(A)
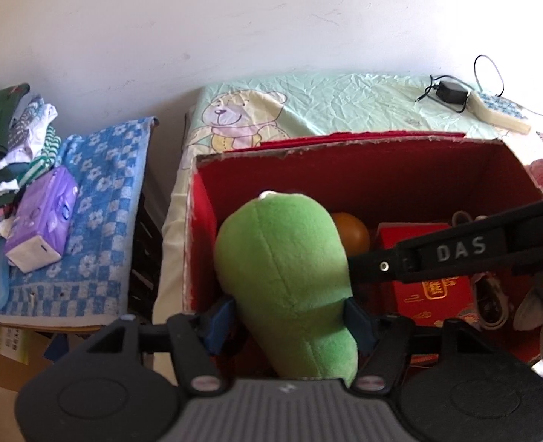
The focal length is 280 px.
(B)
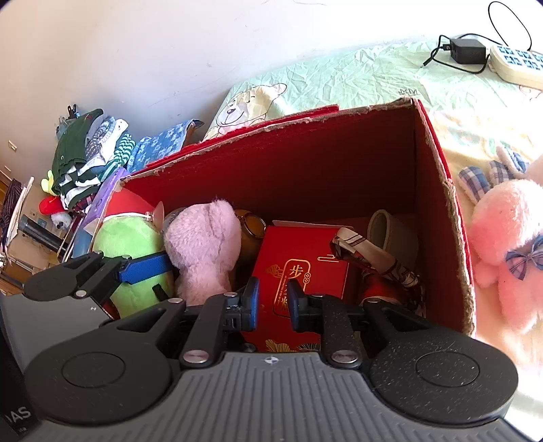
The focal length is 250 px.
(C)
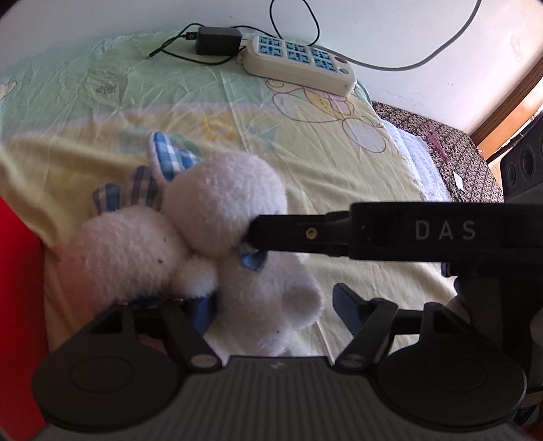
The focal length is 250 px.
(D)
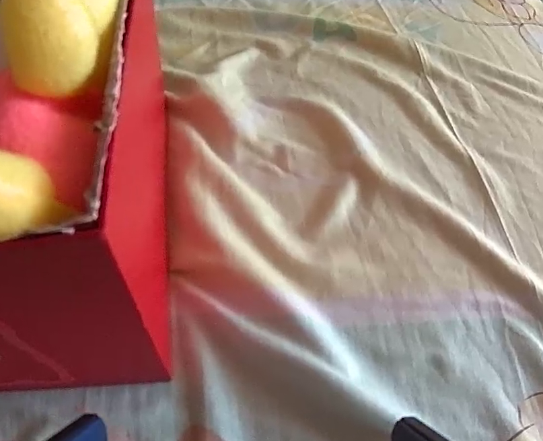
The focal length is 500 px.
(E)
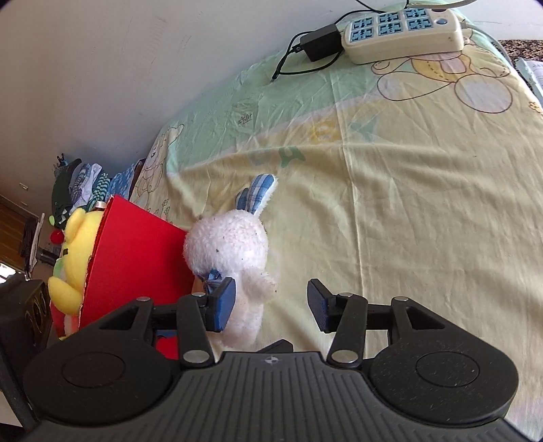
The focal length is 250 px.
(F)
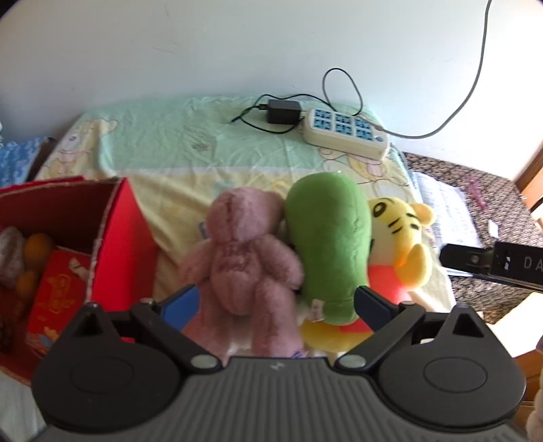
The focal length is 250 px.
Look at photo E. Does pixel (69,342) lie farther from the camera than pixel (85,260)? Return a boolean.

false

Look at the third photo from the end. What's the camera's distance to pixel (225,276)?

The camera is 10.3 in from pixel (225,276).

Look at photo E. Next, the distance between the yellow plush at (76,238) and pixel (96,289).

Around 2.1 in.

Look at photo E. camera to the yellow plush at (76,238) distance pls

The depth is 7.5 in.

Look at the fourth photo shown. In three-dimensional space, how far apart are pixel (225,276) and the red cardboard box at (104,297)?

Roughly 4.4 in.

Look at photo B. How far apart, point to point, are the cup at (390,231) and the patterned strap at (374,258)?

~2.0 in

